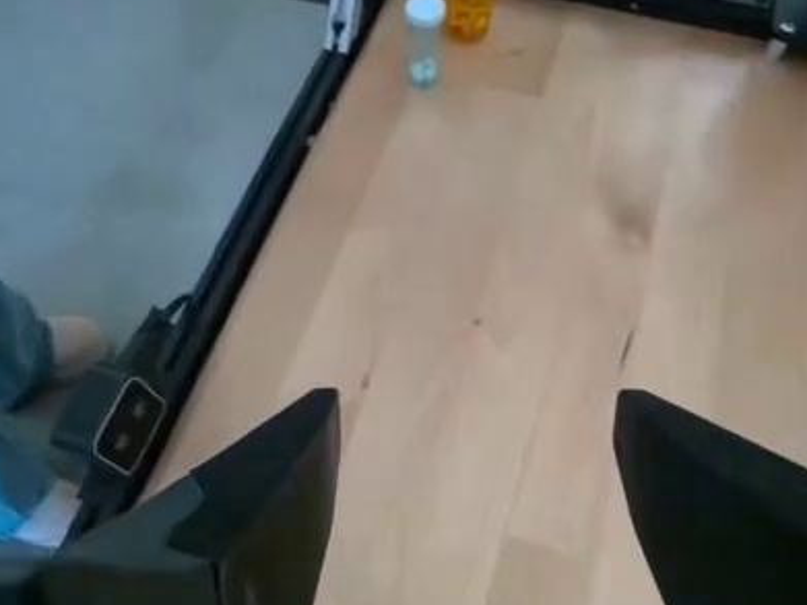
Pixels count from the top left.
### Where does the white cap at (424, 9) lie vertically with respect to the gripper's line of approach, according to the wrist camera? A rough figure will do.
Up by 0.08 m

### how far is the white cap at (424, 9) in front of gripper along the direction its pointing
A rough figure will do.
0.38 m

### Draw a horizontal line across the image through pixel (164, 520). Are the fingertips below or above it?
Above

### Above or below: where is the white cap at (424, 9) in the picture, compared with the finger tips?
Above

